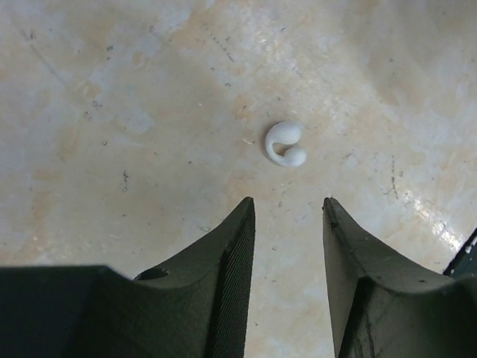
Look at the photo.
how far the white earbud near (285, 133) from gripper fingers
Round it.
From the fingertips, the distance to the white earbud near (285, 133) comes to 0.07 m.
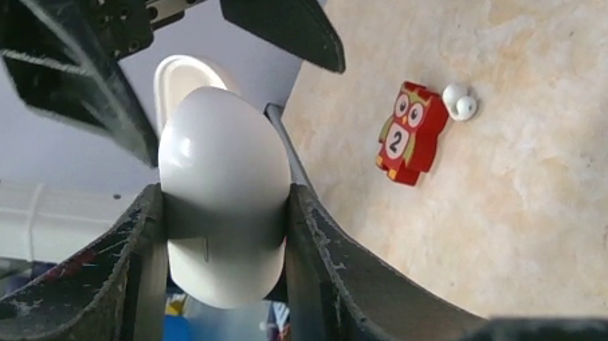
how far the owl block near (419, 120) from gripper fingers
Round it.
From the fingertips, the distance to the owl block near (419, 120) comes to 0.30 m.
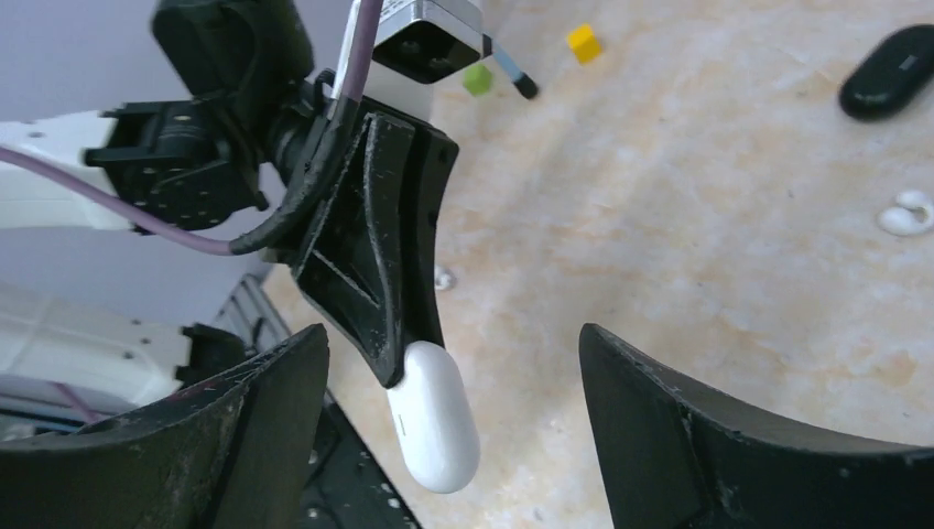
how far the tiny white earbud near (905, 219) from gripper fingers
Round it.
From the fingertips, the distance to the tiny white earbud near (905, 219) comes to 0.28 m.
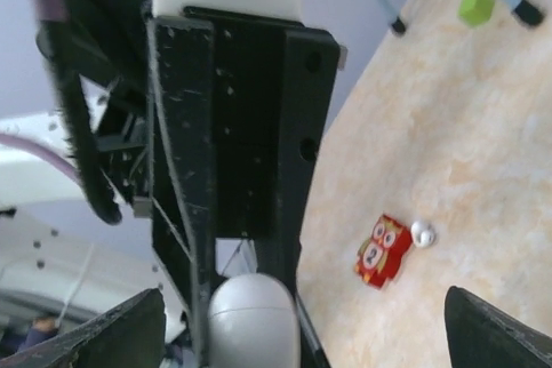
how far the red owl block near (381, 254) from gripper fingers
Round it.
From the fingertips, the distance to the red owl block near (381, 254) comes to 0.36 m.
